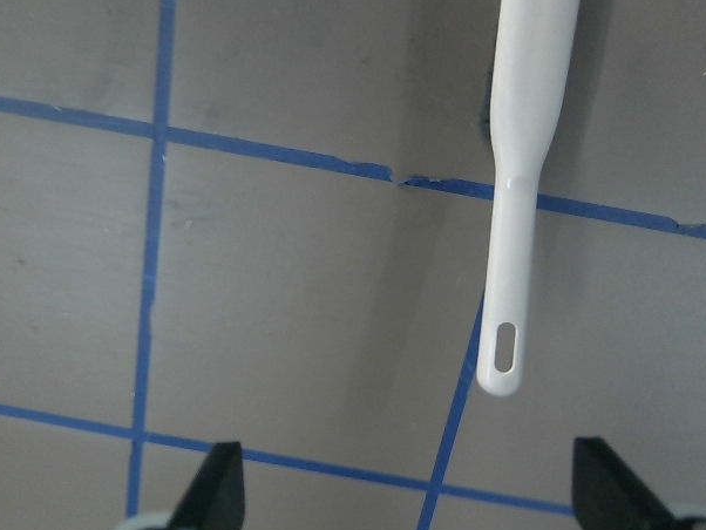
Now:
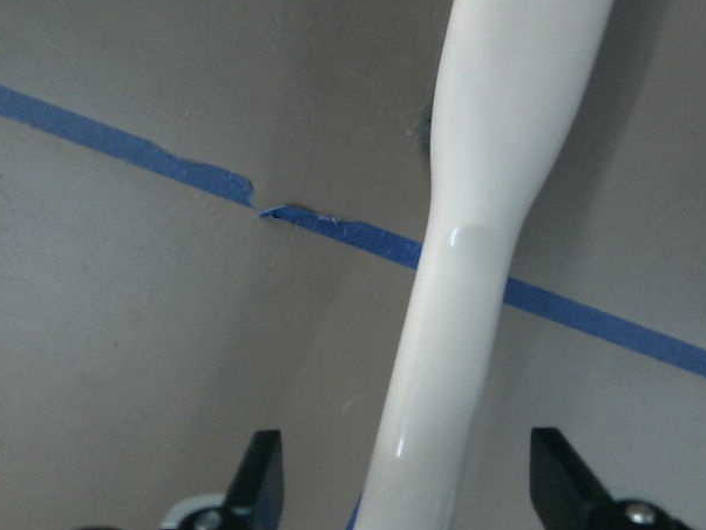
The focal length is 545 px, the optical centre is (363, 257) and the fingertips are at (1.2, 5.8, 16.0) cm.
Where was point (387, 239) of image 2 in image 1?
[468, 185]
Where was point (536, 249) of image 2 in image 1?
[552, 175]
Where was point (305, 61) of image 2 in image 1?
[411, 98]
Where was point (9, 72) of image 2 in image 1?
[253, 132]
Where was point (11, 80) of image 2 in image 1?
[253, 136]
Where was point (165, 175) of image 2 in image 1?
[344, 172]
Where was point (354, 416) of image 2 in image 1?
[463, 286]
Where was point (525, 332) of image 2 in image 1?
[553, 223]
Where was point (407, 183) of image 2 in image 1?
[475, 153]
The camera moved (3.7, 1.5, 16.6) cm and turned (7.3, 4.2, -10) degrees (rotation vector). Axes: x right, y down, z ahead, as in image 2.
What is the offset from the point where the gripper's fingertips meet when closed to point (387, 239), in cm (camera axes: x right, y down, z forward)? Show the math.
In image 1: (468, 185)
Lens distortion: small
Without the rotation = (468, 185) rotated by (-7.3, -4.2, 10) degrees = (431, 270)
Parallax in x = 431 − 387 = 44 px
Pixels from centre = 431 − 363 = 68 px
Depth = (focal length × move right − pixels from centre × move ahead) ÷ parallax = (545 × 3.7 − 68 × 16.6) ÷ 44 = (2016.5 − 1128.8) ÷ 44 = 887.7 ÷ 44 = 20.2 cm
Right of the camera = (x − centre x) × depth ÷ focal length = (387 − 363) × 20.2 ÷ 545 = 0.9 cm
Down from the camera = (y − centre y) × depth ÷ focal length = (239 − 257) × 20.2 ÷ 545 = -0.7 cm
Offset = (right, down, depth) − fingertips = (0.9, -0.7, 20.2) − (1.2, 5.8, 16.0) = (-0.3, -6.5, 4.2) cm
Between the fingers? no
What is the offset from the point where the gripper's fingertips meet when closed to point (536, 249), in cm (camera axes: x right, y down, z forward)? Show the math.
In image 1: (552, 175)
Lens distortion: small
Without the rotation = (552, 175) rotated by (-7.3, -4.2, 10) degrees = (512, 275)
Parallax in y = 275 − 249 = 26 px
Pixels from centre = 275 − 257 = 18 px
Depth = (focal length × move down − pixels from centre × move ahead) ÷ parallax = (545 × 1.5 − 18 × 16.6) ÷ 26 = (817.5 − 298.8) ÷ 26 = 518.7 ÷ 26 = 20.0 cm
Right of the camera = (x − centre x) × depth ÷ focal length = (536 − 363) × 20.0 ÷ 545 = 6.3 cm
Down from the camera = (y − centre y) × depth ÷ focal length = (249 − 257) × 20.0 ÷ 545 = -0.3 cm
Offset = (right, down, depth) − fingertips = (6.3, -0.3, 20.0) − (1.2, 5.8, 16.0) = (5.1, -6.1, 4.0) cm
Between the fingers? no
